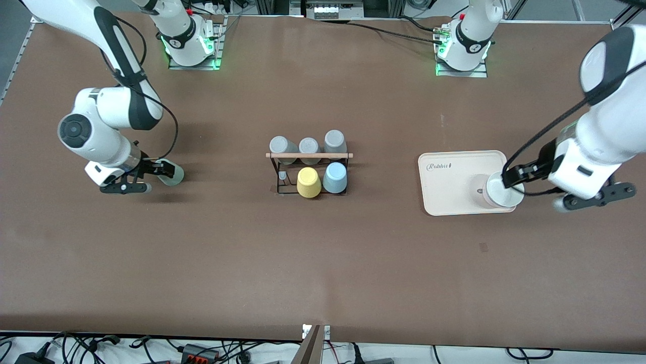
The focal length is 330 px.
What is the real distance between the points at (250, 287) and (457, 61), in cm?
108.2
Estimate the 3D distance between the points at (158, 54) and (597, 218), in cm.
167.2
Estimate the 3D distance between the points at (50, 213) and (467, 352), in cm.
138.1
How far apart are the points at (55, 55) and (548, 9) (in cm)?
303.0
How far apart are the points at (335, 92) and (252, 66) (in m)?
0.343
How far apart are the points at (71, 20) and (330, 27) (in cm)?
91.1
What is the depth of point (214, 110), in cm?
121.2
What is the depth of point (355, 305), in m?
0.995
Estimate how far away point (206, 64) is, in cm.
128.9
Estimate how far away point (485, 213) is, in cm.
107.8
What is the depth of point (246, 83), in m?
1.252
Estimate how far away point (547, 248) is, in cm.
104.8
